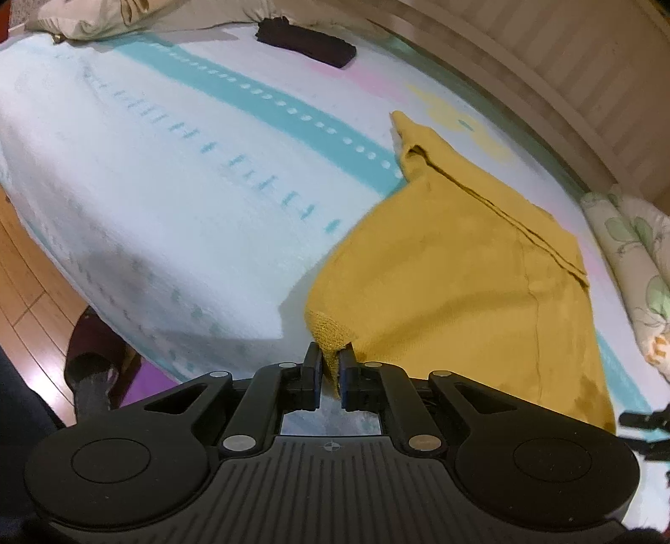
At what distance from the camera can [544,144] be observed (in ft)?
3.32

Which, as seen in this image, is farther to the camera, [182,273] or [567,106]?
[567,106]

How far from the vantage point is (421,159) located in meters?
0.36

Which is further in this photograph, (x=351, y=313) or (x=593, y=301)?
(x=593, y=301)

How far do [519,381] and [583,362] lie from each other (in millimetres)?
161

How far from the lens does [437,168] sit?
14.37 inches

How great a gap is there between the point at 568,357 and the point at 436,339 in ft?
0.67

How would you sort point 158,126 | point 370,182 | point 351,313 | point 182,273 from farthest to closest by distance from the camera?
point 370,182 → point 158,126 → point 351,313 → point 182,273

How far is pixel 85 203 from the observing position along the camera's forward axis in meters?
0.15

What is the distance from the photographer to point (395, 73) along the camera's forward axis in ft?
2.21

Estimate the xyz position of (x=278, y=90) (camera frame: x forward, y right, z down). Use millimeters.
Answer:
(339, -69, -225)

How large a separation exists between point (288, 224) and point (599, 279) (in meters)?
0.68

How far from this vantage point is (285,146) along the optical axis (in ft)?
0.87

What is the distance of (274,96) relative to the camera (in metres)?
0.32

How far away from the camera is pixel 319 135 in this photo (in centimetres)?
30.3

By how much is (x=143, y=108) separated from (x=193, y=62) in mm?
156

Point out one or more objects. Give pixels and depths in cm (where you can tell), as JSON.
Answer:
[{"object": "bed", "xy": [165, 199], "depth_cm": 17.5}, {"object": "pale pillow", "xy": [115, 15]}]

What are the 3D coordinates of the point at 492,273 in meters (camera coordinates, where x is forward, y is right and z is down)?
(0.284, 0.155, 0.001)
